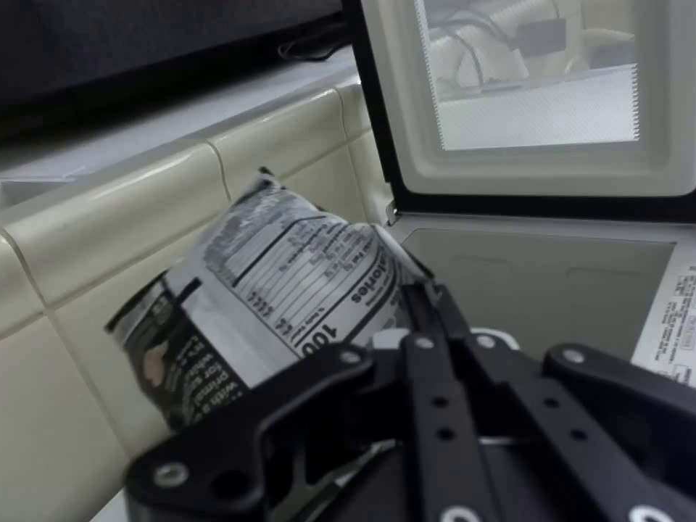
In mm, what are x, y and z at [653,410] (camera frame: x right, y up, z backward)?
(59, -29, -106)

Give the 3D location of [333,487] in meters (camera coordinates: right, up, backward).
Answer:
(-0.003, -0.049, -0.115)

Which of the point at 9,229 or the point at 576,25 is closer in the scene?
the point at 9,229

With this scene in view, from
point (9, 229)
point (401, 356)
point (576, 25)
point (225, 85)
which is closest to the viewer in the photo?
point (401, 356)

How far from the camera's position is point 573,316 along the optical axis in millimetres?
479

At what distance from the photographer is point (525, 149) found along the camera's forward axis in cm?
44.5

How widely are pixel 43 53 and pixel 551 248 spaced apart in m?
0.608

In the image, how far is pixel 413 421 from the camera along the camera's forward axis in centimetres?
9.3

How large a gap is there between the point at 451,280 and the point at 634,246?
0.568 ft

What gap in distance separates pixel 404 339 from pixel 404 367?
0.014m

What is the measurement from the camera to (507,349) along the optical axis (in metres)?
0.128

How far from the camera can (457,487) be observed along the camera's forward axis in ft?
0.246

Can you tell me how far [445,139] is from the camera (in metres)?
0.490

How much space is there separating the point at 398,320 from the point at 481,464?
8.7cm

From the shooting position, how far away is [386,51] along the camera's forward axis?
465 mm

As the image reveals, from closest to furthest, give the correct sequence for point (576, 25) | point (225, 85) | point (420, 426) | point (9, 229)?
1. point (420, 426)
2. point (9, 229)
3. point (576, 25)
4. point (225, 85)

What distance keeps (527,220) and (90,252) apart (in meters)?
0.347

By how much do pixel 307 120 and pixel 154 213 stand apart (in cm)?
17.2

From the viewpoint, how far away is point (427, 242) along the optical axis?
52.6 centimetres

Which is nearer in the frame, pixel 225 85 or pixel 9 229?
pixel 9 229

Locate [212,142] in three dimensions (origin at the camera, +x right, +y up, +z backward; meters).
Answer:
(-0.103, 0.090, -0.400)

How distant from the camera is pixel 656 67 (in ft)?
1.173

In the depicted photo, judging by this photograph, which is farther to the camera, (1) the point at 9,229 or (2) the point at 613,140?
(2) the point at 613,140
